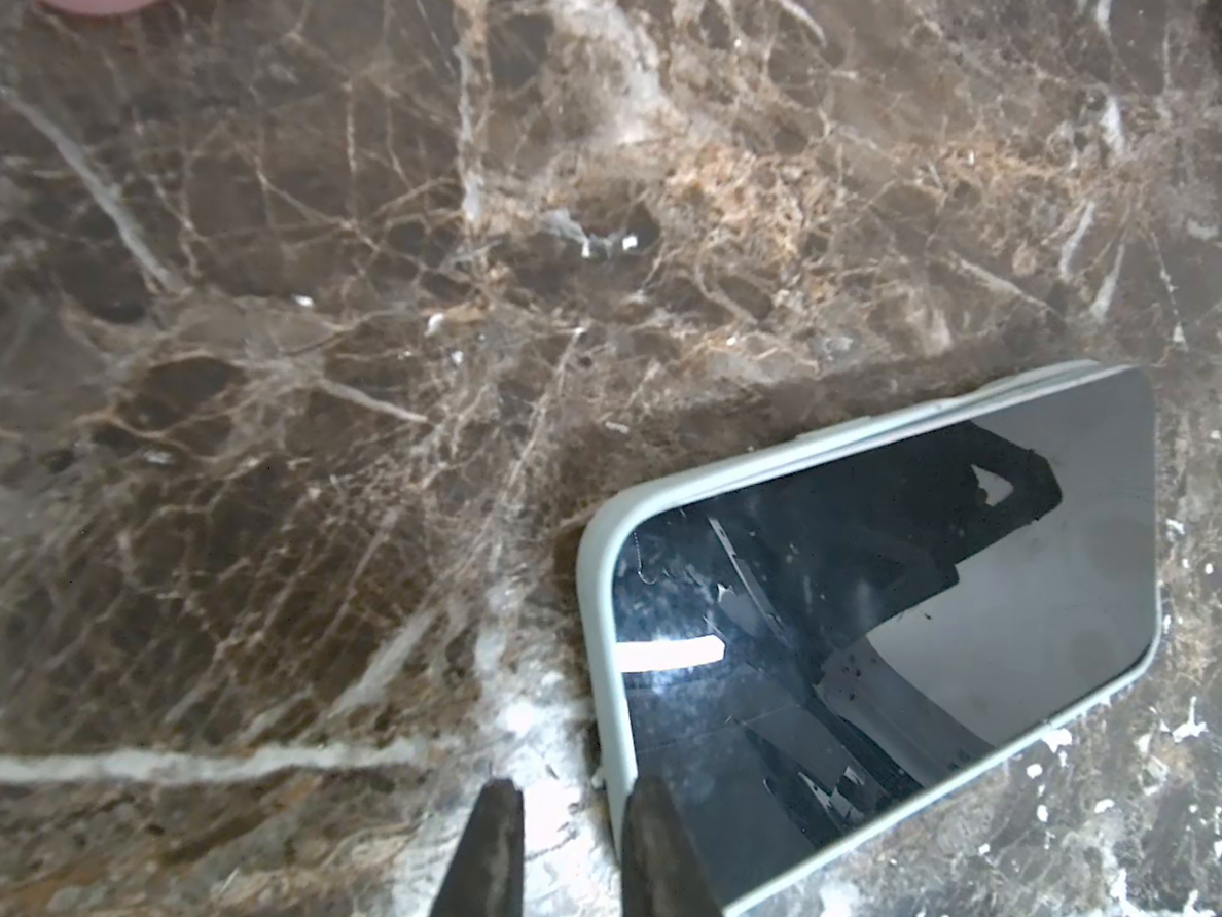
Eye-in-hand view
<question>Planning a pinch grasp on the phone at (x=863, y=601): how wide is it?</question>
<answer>The phone at (x=863, y=601): about 0.076 meters.</answer>
